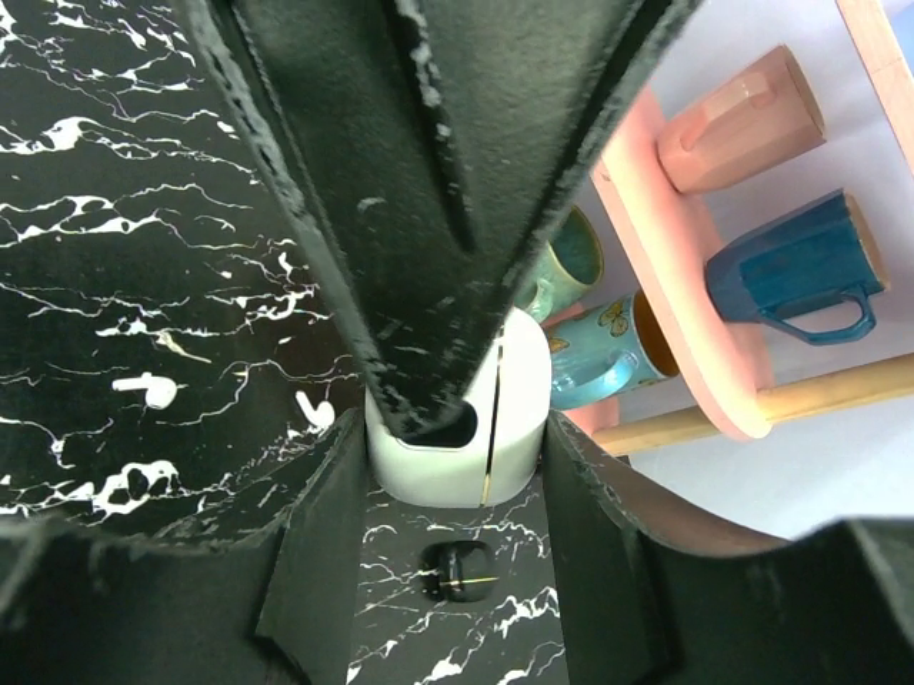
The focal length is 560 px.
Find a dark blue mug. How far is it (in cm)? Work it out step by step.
Location: (810, 260)
Opposite edges: (771, 223), (826, 344)
Apparent span = √((826 − 771)² + (344 − 223)²) = 133 px
Physical span ≈ 10.1 cm
Depth = focal length × physical span ÷ apparent span = 560 × 10.1 ÷ 133 = 42.5 cm
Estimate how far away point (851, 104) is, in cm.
48.6
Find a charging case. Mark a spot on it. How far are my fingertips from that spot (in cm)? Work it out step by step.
Where the fingertips would meet: pixel (455, 421), depth ≈ 14.9 cm
Charging case: pixel (474, 463), depth ≈ 13.3 cm
Forward = object depth − fingertip depth = 13.3 − 14.9 = -1.6 cm
Right of the fingertips ≈ 0.5 cm
Down from the fingertips ≈ 0.8 cm
Distance = √(forward² + right² + down²) = √((-1.6)² + 0.5² + 0.8²) = 1.9 cm
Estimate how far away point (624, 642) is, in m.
0.070
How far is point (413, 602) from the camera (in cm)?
40.5
